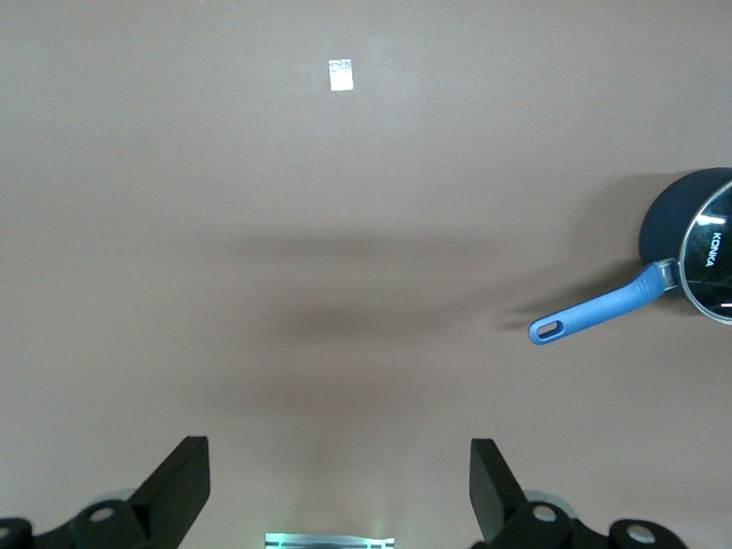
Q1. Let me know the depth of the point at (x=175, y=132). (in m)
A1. 0.495 metres

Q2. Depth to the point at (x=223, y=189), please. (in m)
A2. 0.515 metres

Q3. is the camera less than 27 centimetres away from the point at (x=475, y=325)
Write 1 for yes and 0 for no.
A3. 0

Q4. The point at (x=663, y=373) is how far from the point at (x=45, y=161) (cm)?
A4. 81.2 centimetres

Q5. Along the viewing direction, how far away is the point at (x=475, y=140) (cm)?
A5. 50.0 centimetres

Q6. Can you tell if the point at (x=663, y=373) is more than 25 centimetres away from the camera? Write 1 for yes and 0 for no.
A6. 1

